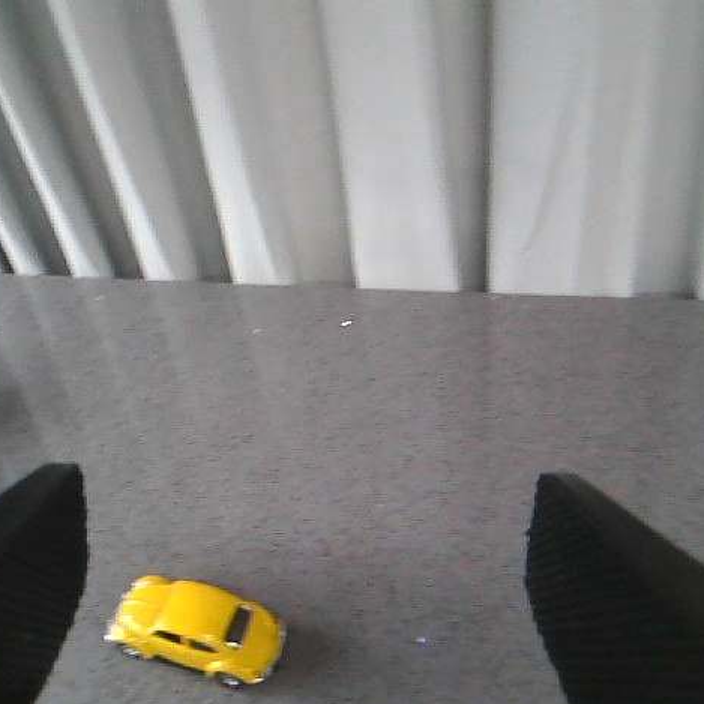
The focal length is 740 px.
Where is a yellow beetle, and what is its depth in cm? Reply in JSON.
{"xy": [192, 623], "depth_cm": 44.3}
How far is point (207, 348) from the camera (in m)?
0.70
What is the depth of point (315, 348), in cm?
68.4
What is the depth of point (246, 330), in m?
0.72
